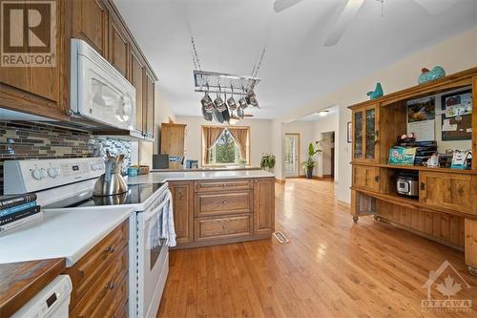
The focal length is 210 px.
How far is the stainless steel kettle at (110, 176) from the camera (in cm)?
145.3
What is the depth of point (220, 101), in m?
2.607
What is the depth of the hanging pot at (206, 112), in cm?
270.1
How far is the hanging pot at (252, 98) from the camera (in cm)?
263.1
